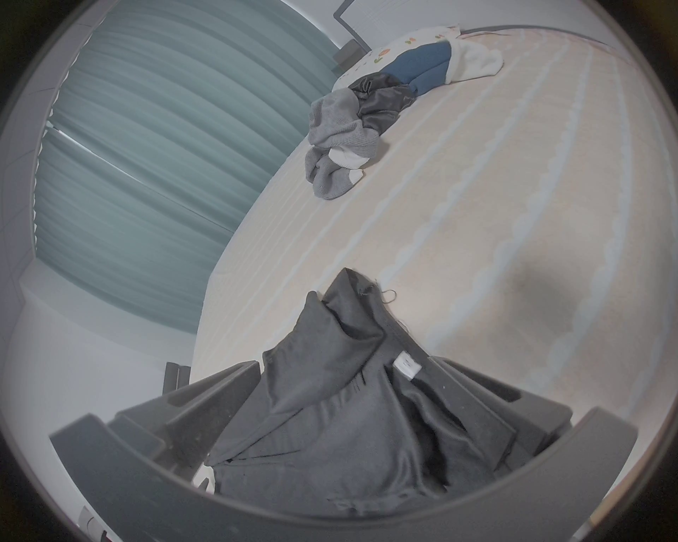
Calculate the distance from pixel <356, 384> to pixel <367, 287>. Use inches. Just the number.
3.6

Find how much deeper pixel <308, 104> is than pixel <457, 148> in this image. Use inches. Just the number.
34.3

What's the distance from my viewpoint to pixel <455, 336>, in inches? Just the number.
4.5

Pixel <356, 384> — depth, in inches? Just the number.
5.8

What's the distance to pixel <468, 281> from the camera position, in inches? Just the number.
4.8

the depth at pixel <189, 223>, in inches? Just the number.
49.4

